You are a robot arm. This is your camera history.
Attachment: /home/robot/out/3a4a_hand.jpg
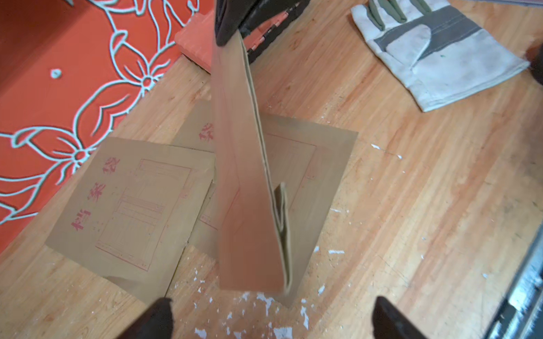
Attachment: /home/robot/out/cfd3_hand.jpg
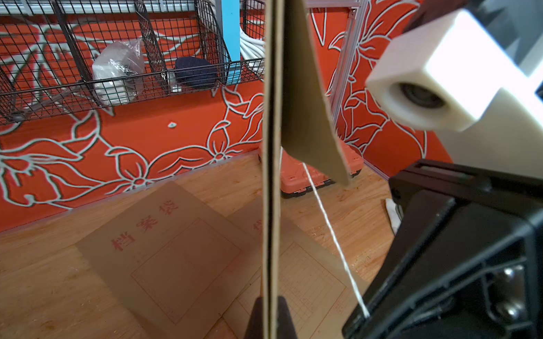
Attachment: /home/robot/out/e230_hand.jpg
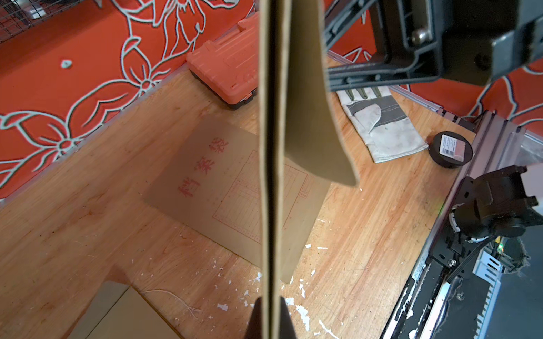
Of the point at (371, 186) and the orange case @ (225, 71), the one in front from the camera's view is the point at (371, 186).
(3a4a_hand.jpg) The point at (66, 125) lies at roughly 51.7 cm from the camera.
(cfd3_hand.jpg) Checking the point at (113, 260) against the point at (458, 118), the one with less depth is the point at (458, 118).
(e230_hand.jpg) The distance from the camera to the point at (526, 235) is 44.6 cm.
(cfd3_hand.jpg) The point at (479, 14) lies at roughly 6.7 cm from the camera.
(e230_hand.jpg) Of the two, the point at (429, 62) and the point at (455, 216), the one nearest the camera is the point at (429, 62).
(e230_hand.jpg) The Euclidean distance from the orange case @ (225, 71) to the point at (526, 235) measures 70.6 cm.
